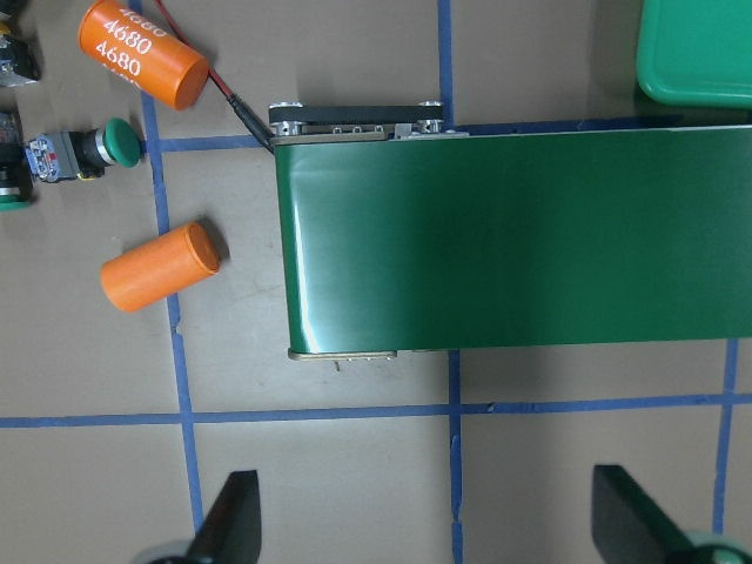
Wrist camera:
Prompt: To blur out the orange cylinder at (x=119, y=38) for privacy, which half of the image can stay sharp, left or right?
Response: right

Prompt: Viewed upside down, would the orange cylinder at (x=119, y=38) look higher in the photo than the green button at (x=121, y=141)?
Response: no

